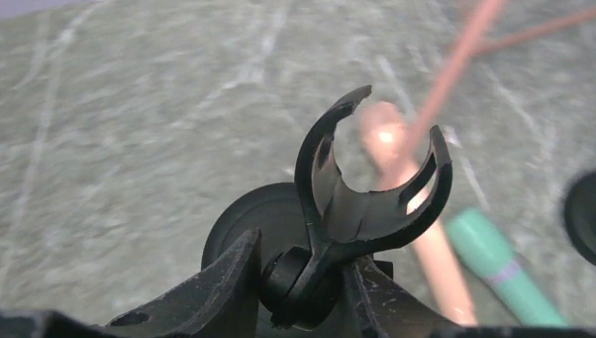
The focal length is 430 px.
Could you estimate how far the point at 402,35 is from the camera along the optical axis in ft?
1.65

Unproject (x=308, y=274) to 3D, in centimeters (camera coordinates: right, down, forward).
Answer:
(0.3, 2.6, 10.3)

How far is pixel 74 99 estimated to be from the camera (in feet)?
1.54

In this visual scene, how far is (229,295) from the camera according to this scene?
0.282 feet

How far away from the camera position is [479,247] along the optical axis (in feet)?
1.24

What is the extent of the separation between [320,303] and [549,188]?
442 mm

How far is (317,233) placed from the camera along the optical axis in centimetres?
12.3

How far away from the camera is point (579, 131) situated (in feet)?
1.52

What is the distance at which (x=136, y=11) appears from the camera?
0.51 meters

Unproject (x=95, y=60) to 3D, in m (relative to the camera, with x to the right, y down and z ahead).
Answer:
(-0.221, -0.117, 0.484)

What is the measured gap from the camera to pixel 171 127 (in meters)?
0.46

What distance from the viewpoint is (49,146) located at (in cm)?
45.0

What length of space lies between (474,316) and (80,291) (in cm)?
36.6

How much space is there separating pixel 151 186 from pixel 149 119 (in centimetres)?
7.5

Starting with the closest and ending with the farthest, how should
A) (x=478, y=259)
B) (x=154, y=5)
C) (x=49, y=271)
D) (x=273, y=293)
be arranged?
(x=273, y=293)
(x=478, y=259)
(x=49, y=271)
(x=154, y=5)

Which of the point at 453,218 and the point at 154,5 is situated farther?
the point at 154,5

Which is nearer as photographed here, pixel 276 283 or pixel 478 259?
pixel 276 283

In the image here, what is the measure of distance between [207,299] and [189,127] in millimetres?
391

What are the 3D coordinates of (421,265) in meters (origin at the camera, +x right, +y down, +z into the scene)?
(0.121, 0.094, 0.409)

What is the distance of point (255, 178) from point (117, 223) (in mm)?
141

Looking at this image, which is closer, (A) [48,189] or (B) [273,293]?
(B) [273,293]

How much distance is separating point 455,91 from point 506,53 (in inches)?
3.35

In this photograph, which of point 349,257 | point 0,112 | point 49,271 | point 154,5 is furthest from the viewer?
point 154,5
